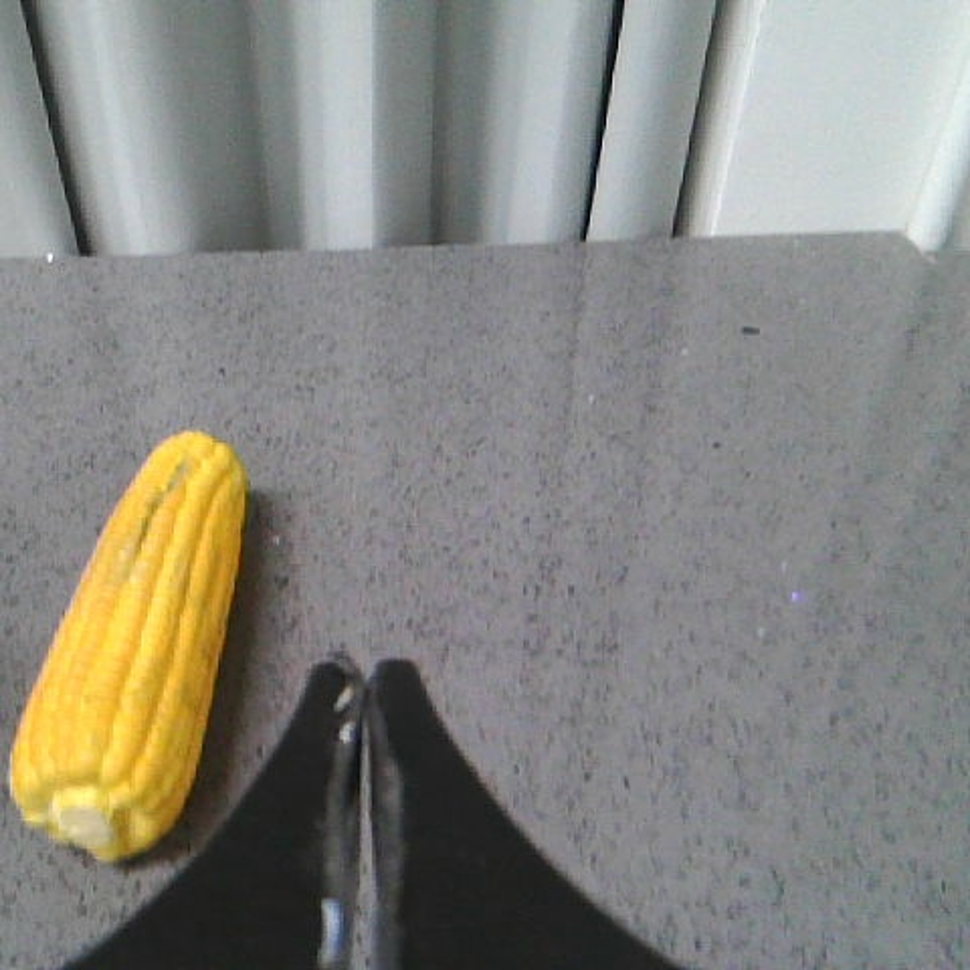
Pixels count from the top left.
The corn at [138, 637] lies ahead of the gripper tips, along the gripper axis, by 148 mm.
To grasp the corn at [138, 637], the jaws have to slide left.
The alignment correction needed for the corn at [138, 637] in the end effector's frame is 62 mm to the left and 74 mm down.
